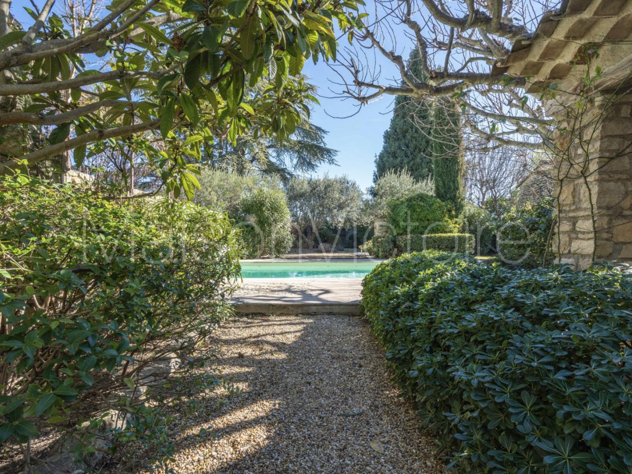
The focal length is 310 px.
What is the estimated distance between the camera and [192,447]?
1633mm

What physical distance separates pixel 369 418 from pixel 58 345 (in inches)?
67.5

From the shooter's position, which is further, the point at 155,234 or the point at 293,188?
the point at 293,188

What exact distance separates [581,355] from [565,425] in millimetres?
286

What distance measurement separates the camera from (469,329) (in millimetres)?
1566

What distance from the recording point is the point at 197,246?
2073 millimetres

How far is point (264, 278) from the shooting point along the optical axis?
7.12 meters

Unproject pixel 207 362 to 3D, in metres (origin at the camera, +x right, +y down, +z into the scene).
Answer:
(-0.95, 1.09, 2.67)

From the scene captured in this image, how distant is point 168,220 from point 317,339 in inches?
78.2

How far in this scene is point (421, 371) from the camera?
176 cm

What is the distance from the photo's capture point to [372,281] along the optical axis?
12.4 feet

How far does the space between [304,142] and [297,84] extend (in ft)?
49.8

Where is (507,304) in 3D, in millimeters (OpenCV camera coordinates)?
(997, 354, 1668)

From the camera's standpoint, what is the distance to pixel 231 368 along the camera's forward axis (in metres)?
2.62

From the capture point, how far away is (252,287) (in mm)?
5570

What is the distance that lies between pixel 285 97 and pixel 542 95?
2.39 m

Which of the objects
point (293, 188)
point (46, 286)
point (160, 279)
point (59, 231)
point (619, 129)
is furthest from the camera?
point (293, 188)

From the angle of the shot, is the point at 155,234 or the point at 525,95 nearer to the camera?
the point at 155,234

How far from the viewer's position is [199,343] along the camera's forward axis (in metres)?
2.63

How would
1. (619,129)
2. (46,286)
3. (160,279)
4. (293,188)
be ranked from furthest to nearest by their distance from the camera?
(293,188), (619,129), (160,279), (46,286)

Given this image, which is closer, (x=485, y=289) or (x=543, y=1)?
(x=485, y=289)

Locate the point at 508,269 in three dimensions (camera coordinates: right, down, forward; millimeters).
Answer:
(1514, 258, 2528)

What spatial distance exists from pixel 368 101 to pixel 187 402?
14.1 ft
